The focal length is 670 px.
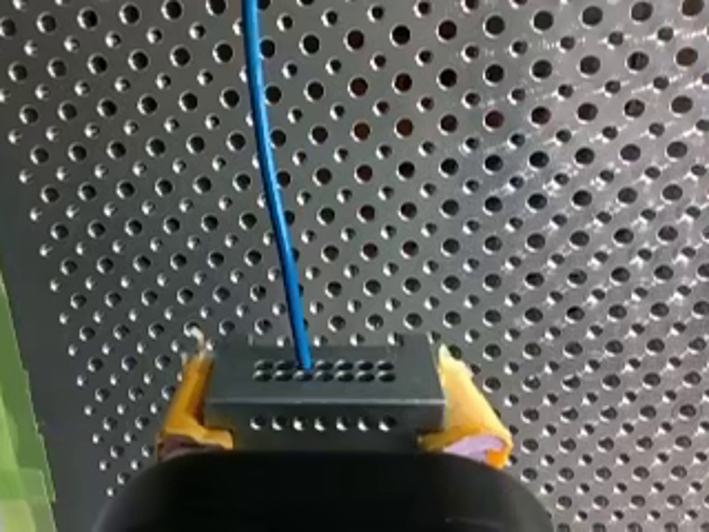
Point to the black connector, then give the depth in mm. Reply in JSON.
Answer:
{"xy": [326, 389], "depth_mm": 114}

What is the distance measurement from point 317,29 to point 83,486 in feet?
1.007

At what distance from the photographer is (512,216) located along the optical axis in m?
0.328

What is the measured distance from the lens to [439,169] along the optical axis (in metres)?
0.322

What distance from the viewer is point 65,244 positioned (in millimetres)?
345

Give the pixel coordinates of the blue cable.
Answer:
[275,209]

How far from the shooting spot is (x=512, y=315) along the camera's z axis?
0.348 meters

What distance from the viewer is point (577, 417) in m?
0.369

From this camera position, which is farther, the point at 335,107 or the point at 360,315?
the point at 360,315

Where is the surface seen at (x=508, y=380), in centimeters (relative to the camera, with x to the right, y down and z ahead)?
(8.3, 6.1, 36.3)

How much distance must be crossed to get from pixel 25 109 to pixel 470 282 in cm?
23.6

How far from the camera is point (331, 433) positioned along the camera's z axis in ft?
0.374

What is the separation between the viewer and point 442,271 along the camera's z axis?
34.1cm

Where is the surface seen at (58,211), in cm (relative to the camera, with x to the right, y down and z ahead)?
(-15.3, -2.8, 33.8)

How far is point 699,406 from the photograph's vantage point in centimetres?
36.3

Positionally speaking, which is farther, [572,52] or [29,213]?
[29,213]

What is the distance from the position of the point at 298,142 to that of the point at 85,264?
13.3 centimetres

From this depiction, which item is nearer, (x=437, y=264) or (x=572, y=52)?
(x=572, y=52)

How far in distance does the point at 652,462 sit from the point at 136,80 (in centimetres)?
33.8
